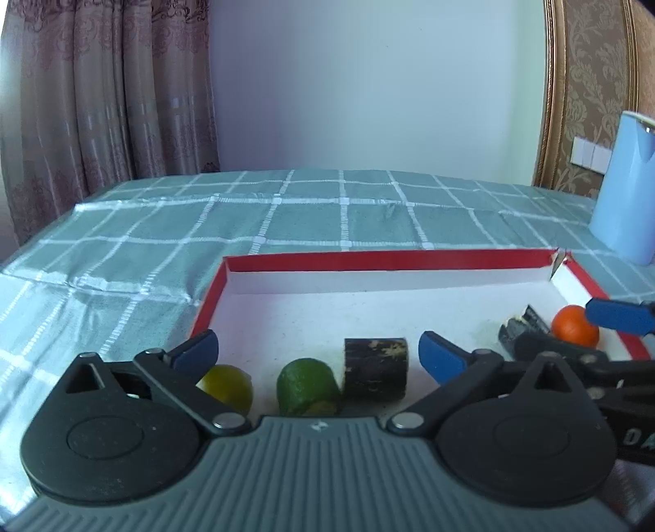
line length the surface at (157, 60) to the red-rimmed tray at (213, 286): 1.07 m
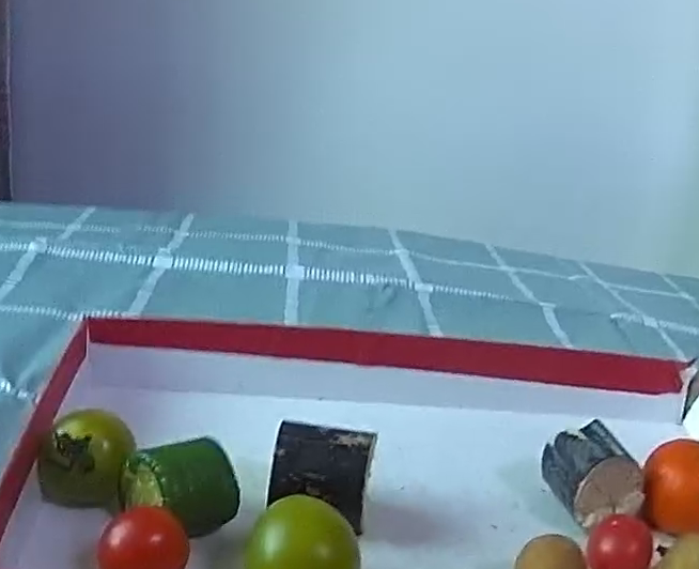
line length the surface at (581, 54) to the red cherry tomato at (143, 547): 1.08 m
